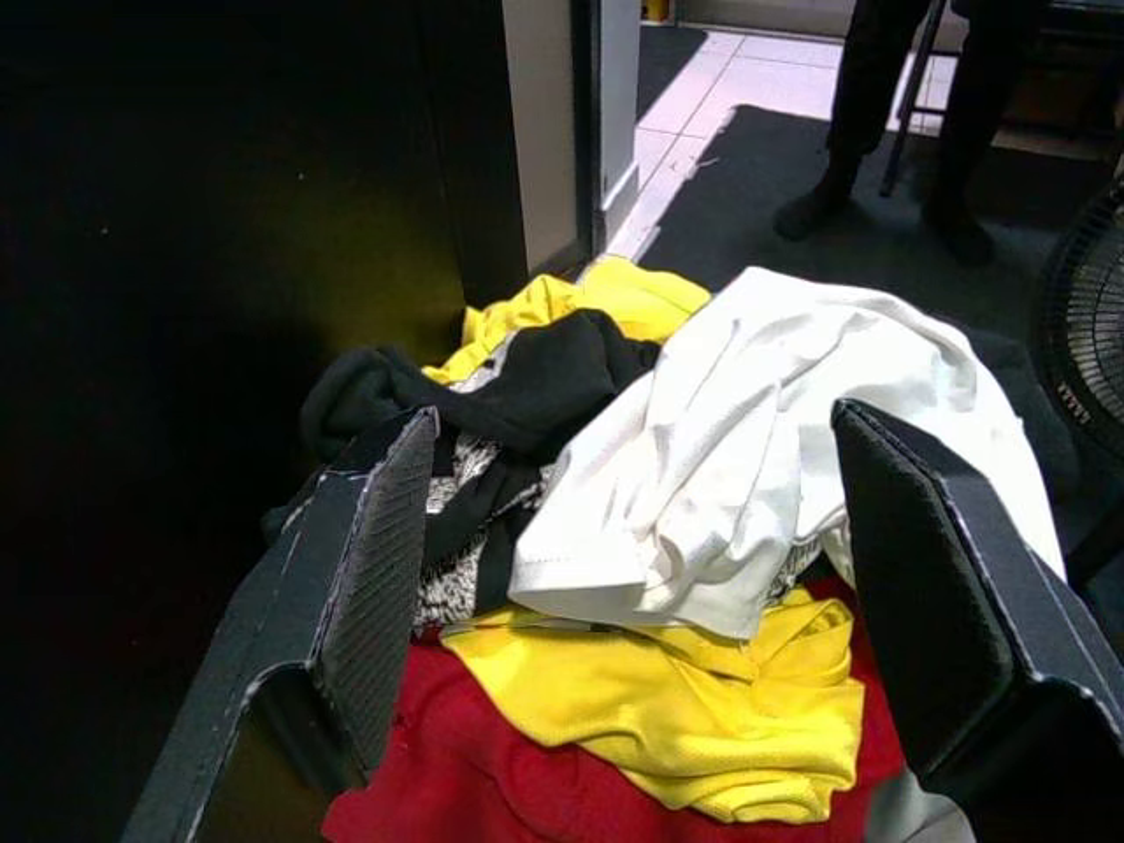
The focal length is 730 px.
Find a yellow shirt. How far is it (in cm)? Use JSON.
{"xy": [734, 729], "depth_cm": 29.1}
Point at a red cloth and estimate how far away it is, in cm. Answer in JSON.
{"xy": [462, 780], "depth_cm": 30.0}
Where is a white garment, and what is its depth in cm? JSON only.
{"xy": [680, 501], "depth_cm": 26.9}
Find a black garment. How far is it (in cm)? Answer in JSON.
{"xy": [993, 60], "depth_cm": 117.3}
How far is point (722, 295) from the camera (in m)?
0.32
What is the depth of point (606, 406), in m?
0.29
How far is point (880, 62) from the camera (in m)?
1.22
